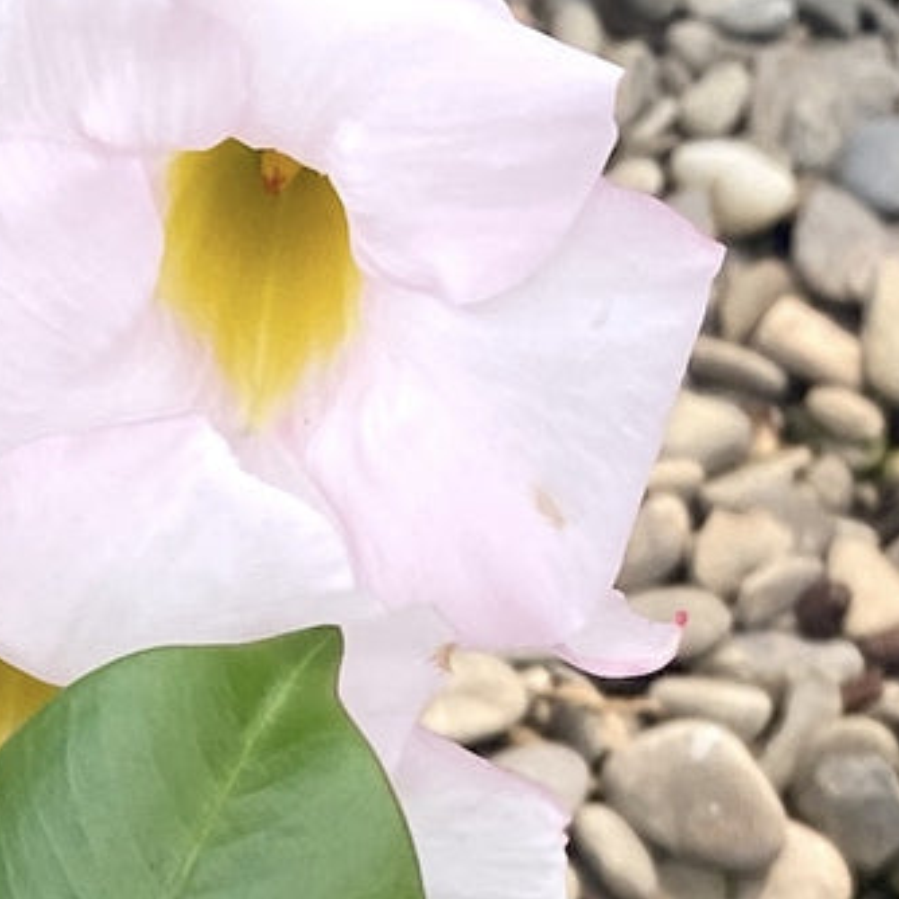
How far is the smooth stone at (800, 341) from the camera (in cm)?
160.4
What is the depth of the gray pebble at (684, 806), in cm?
137.4
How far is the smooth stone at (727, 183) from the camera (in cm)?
166.8
